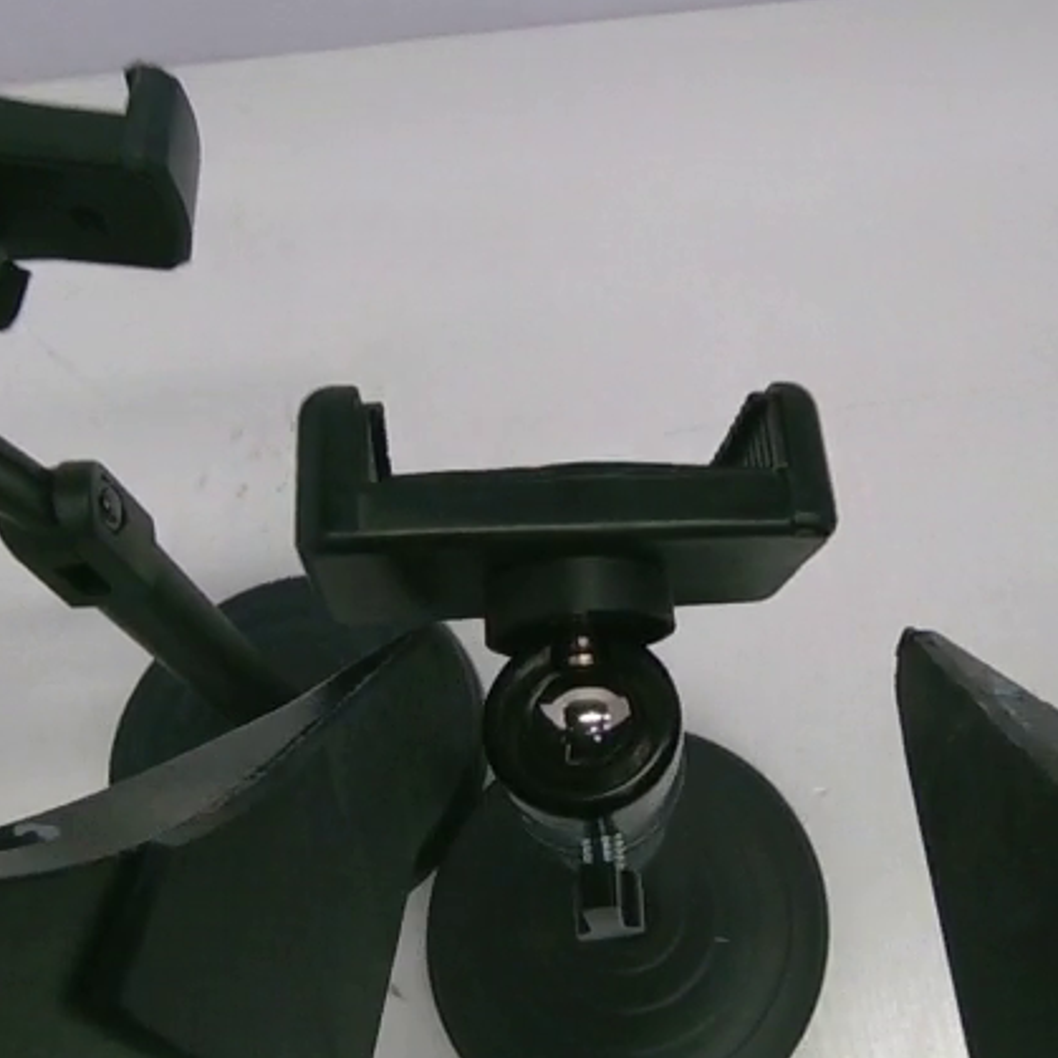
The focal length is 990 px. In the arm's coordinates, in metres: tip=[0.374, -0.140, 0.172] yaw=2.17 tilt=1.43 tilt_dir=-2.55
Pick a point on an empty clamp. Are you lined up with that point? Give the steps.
Empty clamp: pixel (561, 503)
Spot straight below the gripper: (668, 652)
Error right in the image ~ -0.014 m
Error up in the image ~ 0.008 m
Image right, in the arm's axes = (cos(yaw), sin(yaw)) = (cos(2.17), sin(2.17)) = (-0.564, 0.826)
Image up, in the arm's axes = (-sin(yaw), cos(yaw)) = (-0.826, -0.564)
Move = error right * image right + error up * image up = -0.014 * (-0.564, 0.826) + 0.008 * (-0.826, -0.564) = (0.001, -0.016) m
New position = tip + move = (0.374, -0.140) + (0.001, -0.016) = (0.375, -0.156) m
Length of the move = sqrt(0.001**2 + (-0.016)**2) = 0.016 m
Lined up (within 0.02 m)? 0.016 < 0.02, so yes
